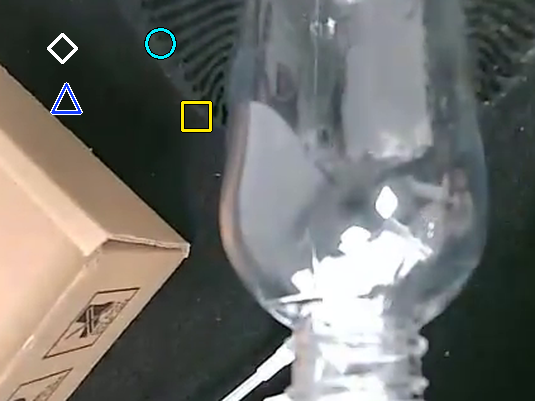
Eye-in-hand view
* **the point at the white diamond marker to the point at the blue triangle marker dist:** 0.7 inches.
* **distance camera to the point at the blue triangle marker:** 8.1 inches.
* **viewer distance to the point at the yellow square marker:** 7.6 inches.
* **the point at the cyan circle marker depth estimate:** 3.9 inches.
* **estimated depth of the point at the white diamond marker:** 8.3 inches.
